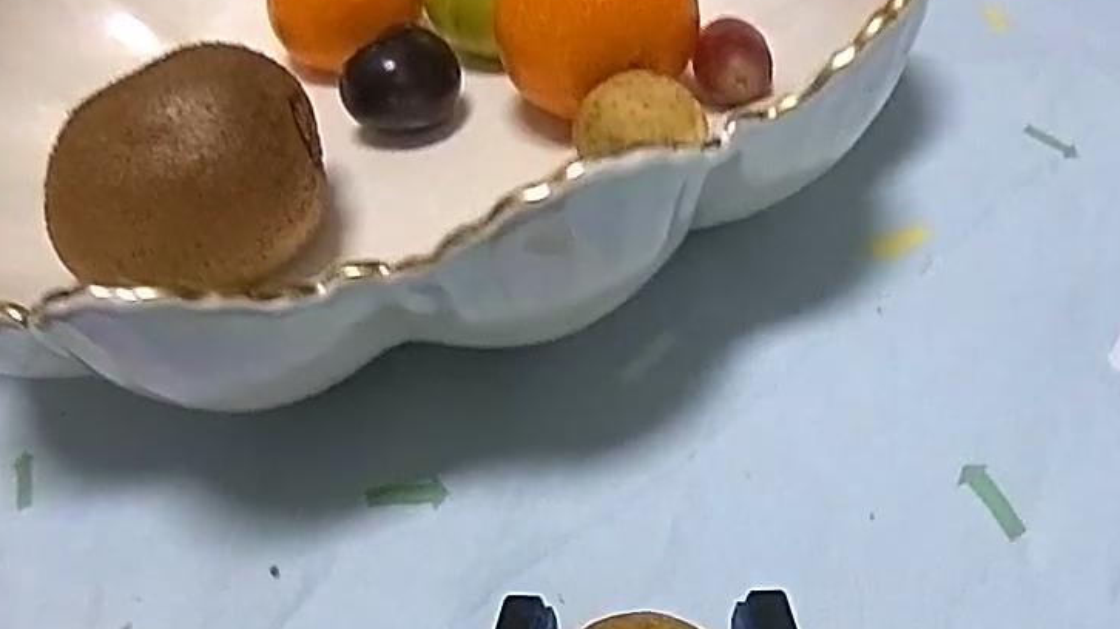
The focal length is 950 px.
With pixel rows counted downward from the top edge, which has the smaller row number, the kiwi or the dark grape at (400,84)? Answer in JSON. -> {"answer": "the dark grape"}
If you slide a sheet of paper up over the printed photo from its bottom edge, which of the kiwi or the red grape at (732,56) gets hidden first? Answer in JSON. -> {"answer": "the kiwi"}
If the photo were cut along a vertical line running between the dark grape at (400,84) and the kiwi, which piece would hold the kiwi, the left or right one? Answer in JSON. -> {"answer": "left"}
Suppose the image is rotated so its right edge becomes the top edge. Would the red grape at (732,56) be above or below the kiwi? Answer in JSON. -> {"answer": "above"}
